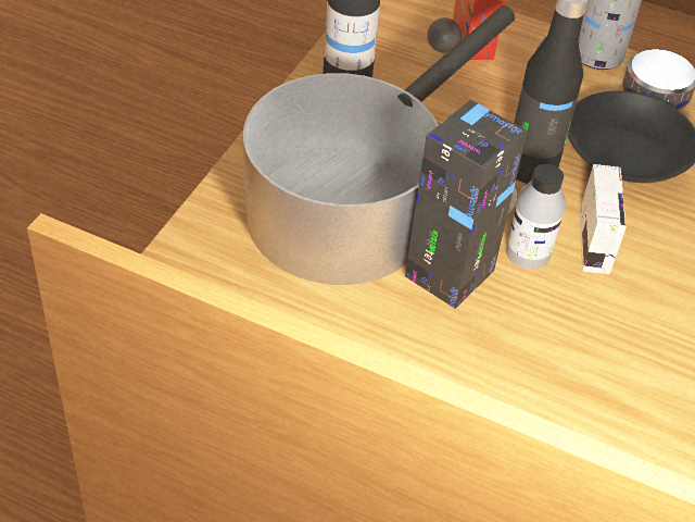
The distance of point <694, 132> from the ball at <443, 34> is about 0.32 m.
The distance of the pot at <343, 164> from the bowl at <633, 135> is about 0.35 m.
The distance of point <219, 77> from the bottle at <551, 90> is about 1.48 m.
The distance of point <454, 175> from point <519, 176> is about 0.26 m.
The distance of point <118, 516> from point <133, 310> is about 0.39 m.
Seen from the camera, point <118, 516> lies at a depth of 1.29 m.
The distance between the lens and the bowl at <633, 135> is 1.35 m.
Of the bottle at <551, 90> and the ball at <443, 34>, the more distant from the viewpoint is the ball.
